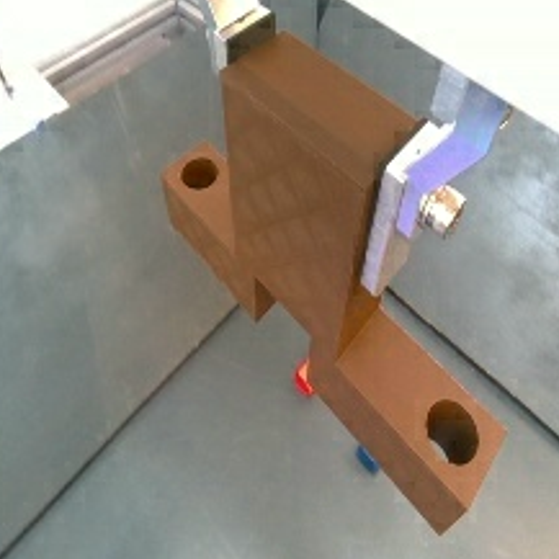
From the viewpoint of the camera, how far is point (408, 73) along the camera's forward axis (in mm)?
440

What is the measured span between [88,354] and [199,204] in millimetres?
219

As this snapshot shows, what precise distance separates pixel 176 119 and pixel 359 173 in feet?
1.091

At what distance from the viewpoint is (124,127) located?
37.8 cm

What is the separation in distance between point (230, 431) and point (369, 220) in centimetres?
30.2

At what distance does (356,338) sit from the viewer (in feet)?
0.574

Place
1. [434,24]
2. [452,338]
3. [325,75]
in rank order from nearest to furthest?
[434,24], [325,75], [452,338]

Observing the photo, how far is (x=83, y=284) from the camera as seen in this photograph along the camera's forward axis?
36.3 centimetres

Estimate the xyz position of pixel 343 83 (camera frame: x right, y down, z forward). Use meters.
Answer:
(0.022, -0.050, 0.135)

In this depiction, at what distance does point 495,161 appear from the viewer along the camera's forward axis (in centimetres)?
39.7

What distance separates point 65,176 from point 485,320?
0.411 m

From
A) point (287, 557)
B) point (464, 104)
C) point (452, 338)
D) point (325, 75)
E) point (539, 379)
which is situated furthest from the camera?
point (452, 338)

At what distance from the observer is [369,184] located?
0.366 feet

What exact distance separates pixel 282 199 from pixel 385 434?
8.2 cm

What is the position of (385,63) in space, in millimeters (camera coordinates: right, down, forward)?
(121, -185, 457)

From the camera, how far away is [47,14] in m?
0.726

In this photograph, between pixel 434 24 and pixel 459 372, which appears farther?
pixel 459 372

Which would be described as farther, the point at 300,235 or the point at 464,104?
the point at 300,235

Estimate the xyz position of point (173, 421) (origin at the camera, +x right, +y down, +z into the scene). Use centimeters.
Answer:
(-10.3, 10.3, 39.3)

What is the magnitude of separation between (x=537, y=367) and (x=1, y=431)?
47.8cm

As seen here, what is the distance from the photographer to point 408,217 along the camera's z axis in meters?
0.110

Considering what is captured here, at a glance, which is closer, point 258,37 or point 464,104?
point 464,104

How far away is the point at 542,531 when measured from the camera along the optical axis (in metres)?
0.340
